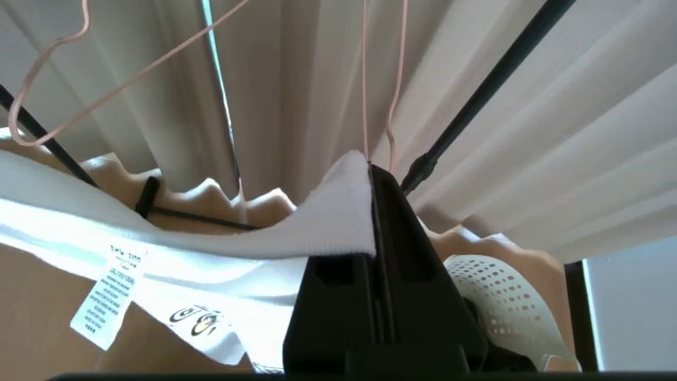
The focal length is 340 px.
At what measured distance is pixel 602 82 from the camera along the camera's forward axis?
62.0 cm

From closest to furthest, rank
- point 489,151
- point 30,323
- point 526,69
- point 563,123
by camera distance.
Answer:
point 526,69 → point 563,123 → point 489,151 → point 30,323

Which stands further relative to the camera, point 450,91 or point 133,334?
point 133,334

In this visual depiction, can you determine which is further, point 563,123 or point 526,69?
point 563,123

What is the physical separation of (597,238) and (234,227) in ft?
4.350

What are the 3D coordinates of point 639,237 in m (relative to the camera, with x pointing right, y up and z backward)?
(0.994, -0.156, -1.127)

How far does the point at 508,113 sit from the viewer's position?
70.8cm

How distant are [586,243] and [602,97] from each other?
0.858m

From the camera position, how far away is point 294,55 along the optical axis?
674 millimetres

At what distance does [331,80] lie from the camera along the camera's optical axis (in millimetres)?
730

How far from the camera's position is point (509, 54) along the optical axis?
0.338 meters

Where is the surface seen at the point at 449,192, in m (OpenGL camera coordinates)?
(0.370, -0.006, -1.149)

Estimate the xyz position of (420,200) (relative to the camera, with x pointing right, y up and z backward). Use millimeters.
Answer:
(276, -34, -1157)

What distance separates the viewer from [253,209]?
1336 mm

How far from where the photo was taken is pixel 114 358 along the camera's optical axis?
3.471 feet

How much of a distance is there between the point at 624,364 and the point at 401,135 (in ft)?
3.664

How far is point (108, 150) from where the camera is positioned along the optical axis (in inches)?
48.82

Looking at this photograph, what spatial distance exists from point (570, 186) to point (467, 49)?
0.571 metres

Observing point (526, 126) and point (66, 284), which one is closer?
point (526, 126)

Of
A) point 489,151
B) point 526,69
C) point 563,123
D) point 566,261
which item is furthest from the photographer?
point 566,261

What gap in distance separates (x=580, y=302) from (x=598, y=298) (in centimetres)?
8.0

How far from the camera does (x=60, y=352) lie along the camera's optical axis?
103.7cm

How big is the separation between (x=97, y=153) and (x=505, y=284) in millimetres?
1510
